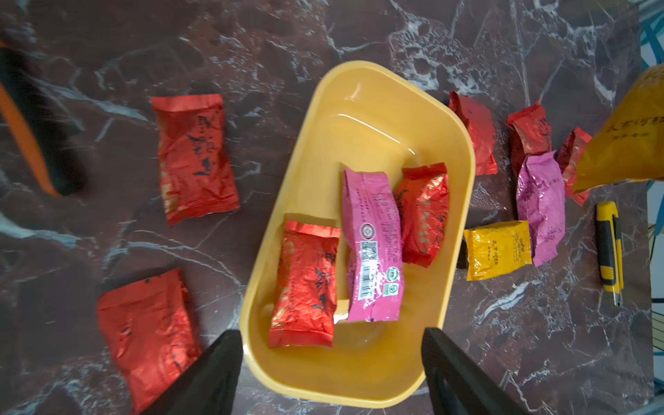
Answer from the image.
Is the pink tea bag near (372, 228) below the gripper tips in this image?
no
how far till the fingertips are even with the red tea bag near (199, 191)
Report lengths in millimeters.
102
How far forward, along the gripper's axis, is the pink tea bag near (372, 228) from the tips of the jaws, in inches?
4.7
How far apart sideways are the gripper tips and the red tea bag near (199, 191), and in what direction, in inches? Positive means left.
+4.0
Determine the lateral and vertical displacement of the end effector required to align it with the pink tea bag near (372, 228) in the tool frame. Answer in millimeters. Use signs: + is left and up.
[-38, -25]
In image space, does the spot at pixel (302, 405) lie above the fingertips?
no
